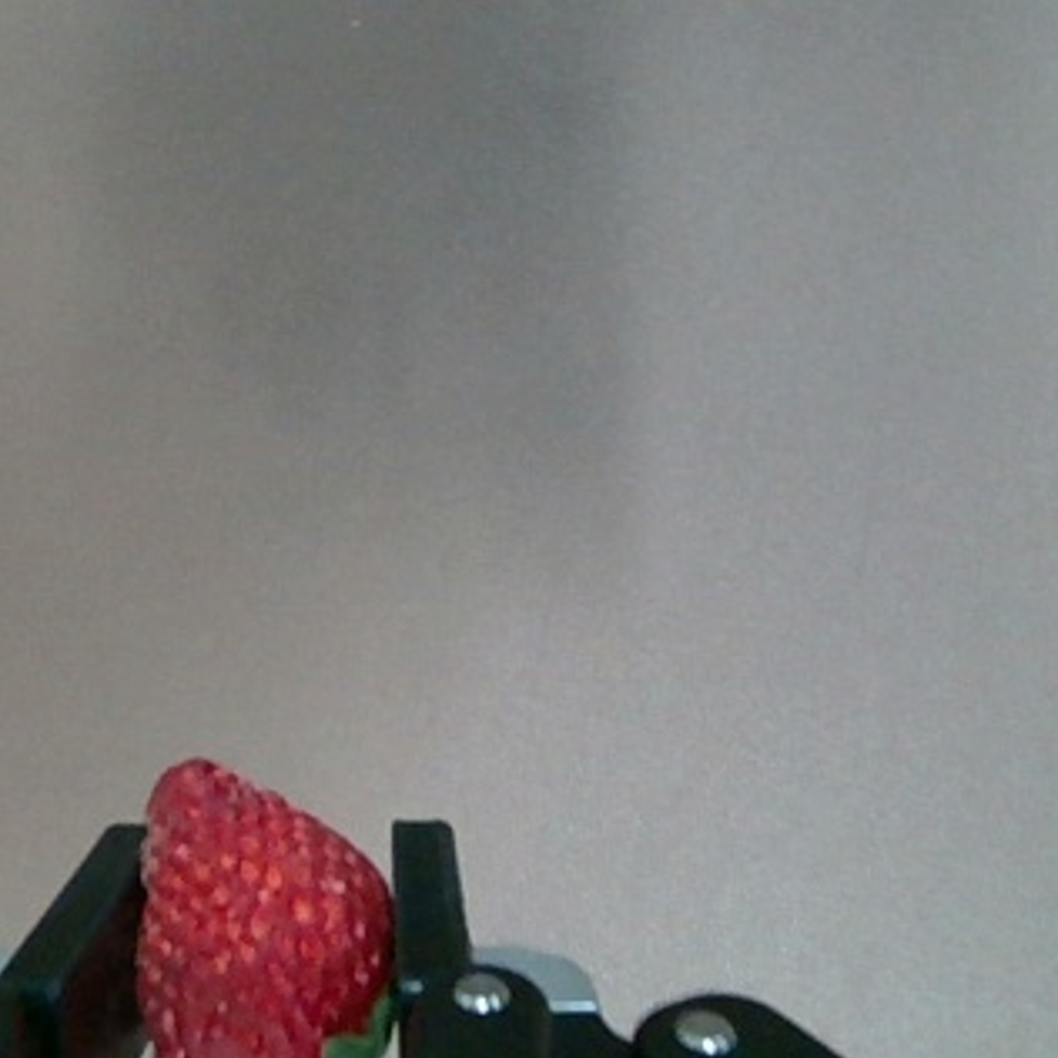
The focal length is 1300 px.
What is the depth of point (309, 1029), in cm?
12.2
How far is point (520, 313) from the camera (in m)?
0.284
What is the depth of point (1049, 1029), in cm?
25.2
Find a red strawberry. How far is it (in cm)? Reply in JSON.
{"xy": [269, 915], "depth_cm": 12.6}
